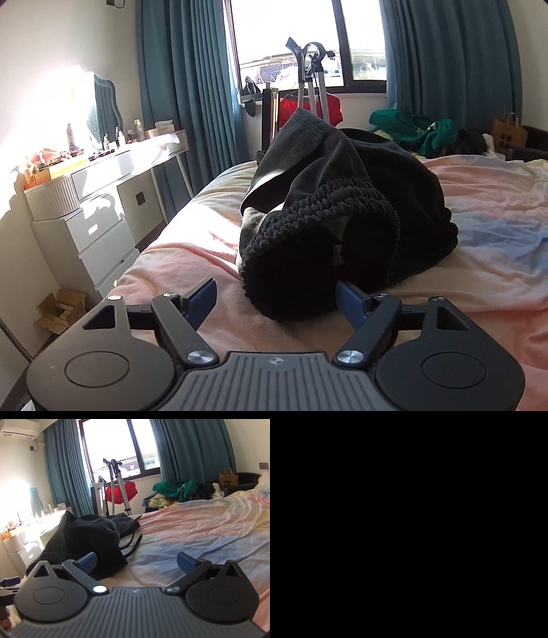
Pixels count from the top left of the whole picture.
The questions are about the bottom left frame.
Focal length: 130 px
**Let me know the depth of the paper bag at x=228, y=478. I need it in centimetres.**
131.3 cm

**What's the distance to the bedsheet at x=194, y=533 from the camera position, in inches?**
17.4 in

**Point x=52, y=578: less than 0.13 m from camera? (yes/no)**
yes

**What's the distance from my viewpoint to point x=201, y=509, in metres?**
0.592 m

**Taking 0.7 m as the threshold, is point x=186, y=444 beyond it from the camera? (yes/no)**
yes

